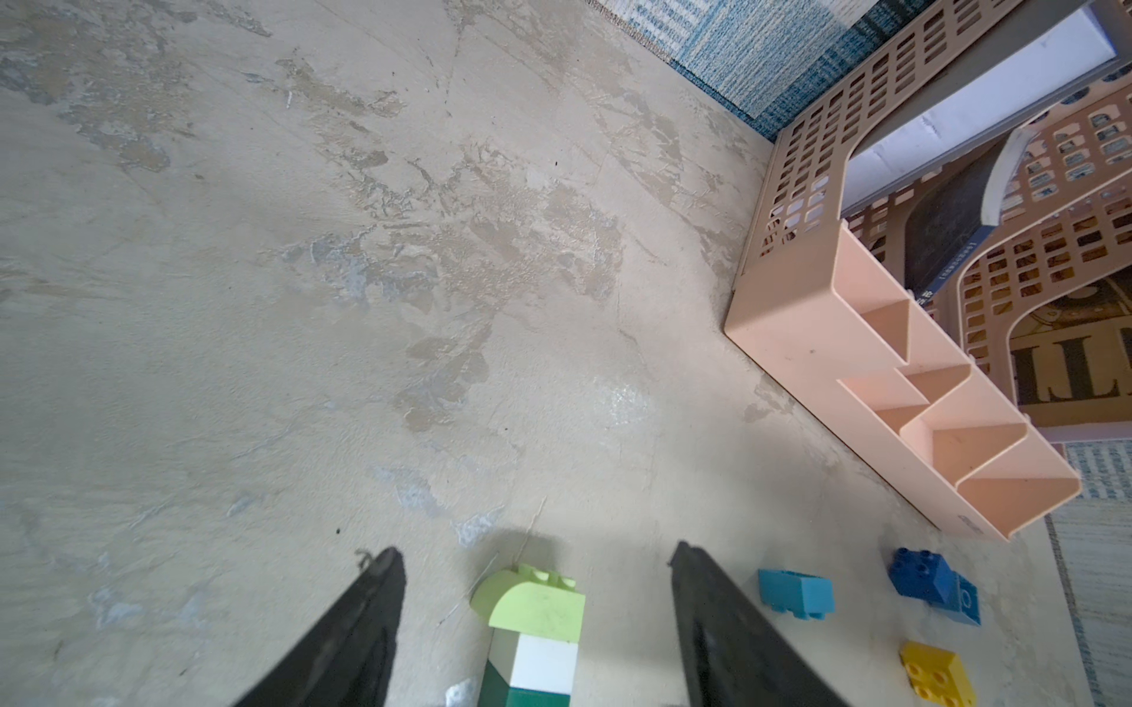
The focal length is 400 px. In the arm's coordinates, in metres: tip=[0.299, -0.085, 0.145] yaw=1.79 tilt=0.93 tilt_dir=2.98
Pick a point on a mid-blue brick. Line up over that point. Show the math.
Mid-blue brick: at (796, 592)
Spot straight below the gripper: (438, 537)
Gap right in the image ≈ 0.227 m
Gap up in the image ≈ -0.036 m
Image right, in the arm's axes = (cos(yaw), sin(yaw)) = (cos(1.79), sin(1.79)) = (-0.217, 0.976)
Image up, in the arm's axes = (-sin(yaw), cos(yaw)) = (-0.976, -0.217)
Move = gap right × image right + gap up × image up = 0.227 × (-0.217, 0.976) + (-0.036) × (-0.976, -0.217) = (-0.014, 0.229) m
New position = tip + move = (0.299, -0.085) + (-0.014, 0.229) = (0.285, 0.144) m
Length of the move = √((-0.014)² + 0.229²) = 0.229 m
Lined up already (within 0.02 m)? 0.229 ≥ 0.02, so no
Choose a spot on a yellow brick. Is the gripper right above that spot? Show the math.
Yellow brick: at (933, 666)
Spot straight below the gripper: (438, 537)
Gap right in the image ≈ 0.377 m
Gap up in the image ≈ -0.094 m
Image right, in the arm's axes = (cos(yaw), sin(yaw)) = (cos(1.79), sin(1.79)) = (-0.217, 0.976)
Image up, in the arm's axes = (-sin(yaw), cos(yaw)) = (-0.976, -0.217)
Move = gap right × image right + gap up × image up = 0.377 × (-0.217, 0.976) + (-0.094) × (-0.976, -0.217) = (0.010, 0.388) m
New position = tip + move = (0.299, -0.085) + (0.010, 0.388) = (0.309, 0.303) m
Length of the move = √(0.010² + 0.388²) = 0.388 m
Lined up (within 0.02 m)? 0.388 ≥ 0.02, so no
